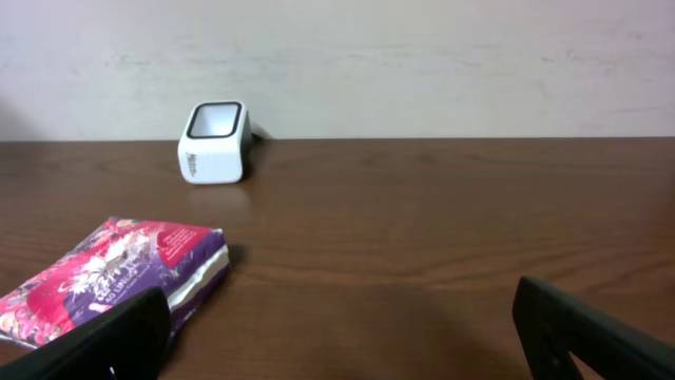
How far laterally do the gripper fingers have to travel to be aligned with the pink-and-purple packet?
A: left: 158 mm
B: right: 158 mm
A: left: 158 mm
Is the pink-and-purple packet still farther away than 300 mm along the line the tool tip is pointing?
A: Yes
B: No
B: No
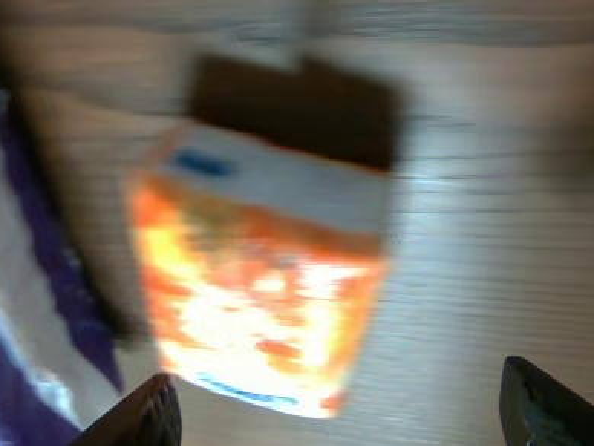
How far laterally do the gripper fingers have to travel to be aligned with the orange packet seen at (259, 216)?
left: 12 mm
Is the orange packet still farther away than 24 mm along the line the tool tip is pointing?
A: No
B: Yes
A: No
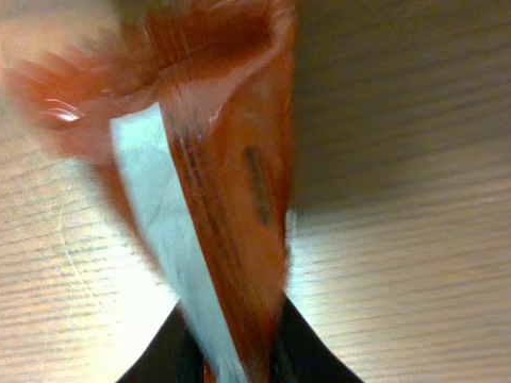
How far laterally do the gripper fingers have to travel to be aligned with the orange packet seen at (190, 73)?
left: 8 mm
